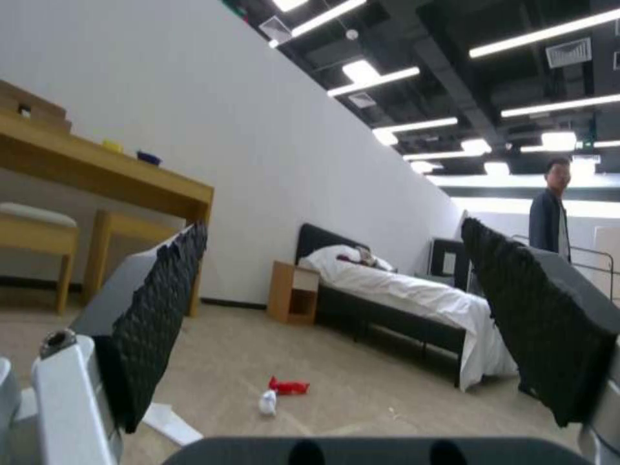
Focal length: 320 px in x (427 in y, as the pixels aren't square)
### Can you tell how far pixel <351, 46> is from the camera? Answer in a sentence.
Seen from the camera, pixel <351, 46> lies at a depth of 5.553 metres.

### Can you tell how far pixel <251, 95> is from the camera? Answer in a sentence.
Seen from the camera, pixel <251, 95> lies at a depth of 3.114 metres.

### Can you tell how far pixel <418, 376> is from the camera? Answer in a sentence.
Seen from the camera, pixel <418, 376> lies at a depth of 2.283 metres.

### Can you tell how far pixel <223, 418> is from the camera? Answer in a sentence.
Seen from the camera, pixel <223, 418> lies at a depth of 1.123 metres.

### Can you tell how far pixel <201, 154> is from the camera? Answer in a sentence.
Seen from the camera, pixel <201, 154> lies at a depth of 2.794 metres.

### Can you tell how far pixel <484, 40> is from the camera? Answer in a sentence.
Seen from the camera, pixel <484, 40> lies at a depth of 4.931 metres.

